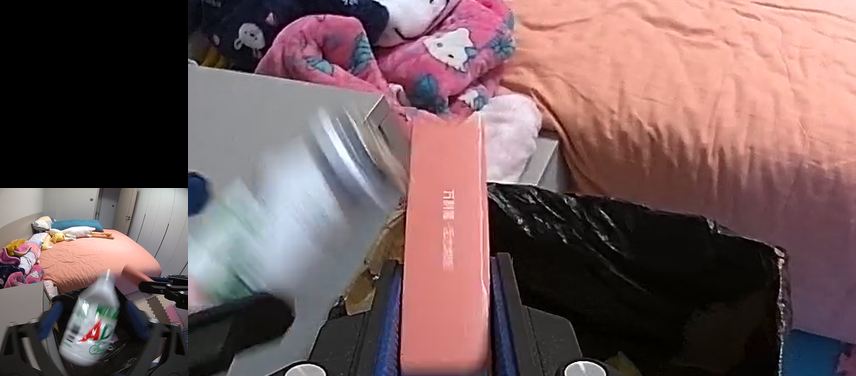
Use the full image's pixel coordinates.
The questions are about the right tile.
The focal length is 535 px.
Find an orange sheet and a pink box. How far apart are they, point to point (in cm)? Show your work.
Orange sheet: at (795, 78), depth: about 65.8 cm
Pink box: at (448, 235), depth: about 11.6 cm
Gap across the image: about 52.1 cm
Depth gap = 65.8 - 11.6 = 54.2 cm
Total distance = sqrt(gap across the image^2 + depth gap^2) = sqrt(52.1^2 + 54.2^2) = 75.2 cm
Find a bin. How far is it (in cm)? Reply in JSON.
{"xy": [663, 252], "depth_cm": 36.8}
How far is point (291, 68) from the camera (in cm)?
56.6
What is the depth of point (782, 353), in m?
0.257
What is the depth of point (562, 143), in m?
0.764
